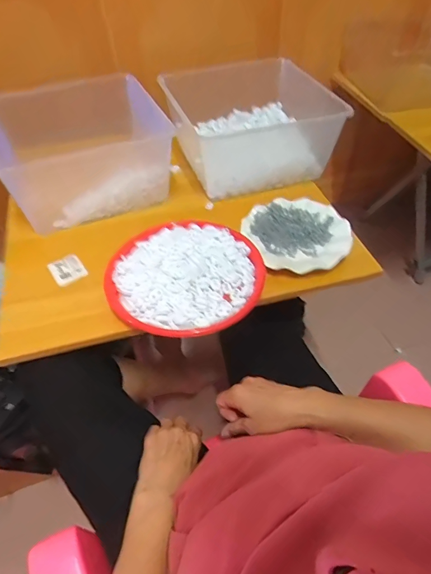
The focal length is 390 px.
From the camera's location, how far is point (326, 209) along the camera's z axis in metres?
0.67

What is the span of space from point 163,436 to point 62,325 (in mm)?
230

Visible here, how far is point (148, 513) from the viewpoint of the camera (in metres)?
0.40

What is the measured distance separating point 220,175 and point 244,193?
62 millimetres

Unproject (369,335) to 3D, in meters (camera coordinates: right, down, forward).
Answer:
(0.419, 0.133, 1.051)

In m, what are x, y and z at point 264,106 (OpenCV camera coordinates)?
(0.108, -0.397, 0.882)

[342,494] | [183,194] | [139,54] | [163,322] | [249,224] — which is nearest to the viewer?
[342,494]

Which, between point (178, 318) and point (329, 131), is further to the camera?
point (329, 131)

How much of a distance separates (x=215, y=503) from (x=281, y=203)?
1.647ft

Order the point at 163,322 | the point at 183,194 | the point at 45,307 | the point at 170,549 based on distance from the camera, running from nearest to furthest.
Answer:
1. the point at 170,549
2. the point at 163,322
3. the point at 45,307
4. the point at 183,194

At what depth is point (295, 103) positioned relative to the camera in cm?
84.4

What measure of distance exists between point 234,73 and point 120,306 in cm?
65.9

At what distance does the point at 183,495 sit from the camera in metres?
0.41

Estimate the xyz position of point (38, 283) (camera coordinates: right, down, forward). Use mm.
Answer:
(-273, -5, 615)

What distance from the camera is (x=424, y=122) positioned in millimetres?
850

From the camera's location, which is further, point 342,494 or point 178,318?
point 178,318

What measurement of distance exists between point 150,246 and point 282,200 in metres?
0.26

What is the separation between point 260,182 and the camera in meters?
0.76

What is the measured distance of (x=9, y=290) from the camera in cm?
59.7

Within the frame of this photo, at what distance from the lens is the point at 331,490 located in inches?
11.75

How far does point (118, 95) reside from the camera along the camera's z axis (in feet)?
2.98

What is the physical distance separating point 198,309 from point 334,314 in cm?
62.0

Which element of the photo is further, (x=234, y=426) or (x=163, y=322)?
(x=163, y=322)
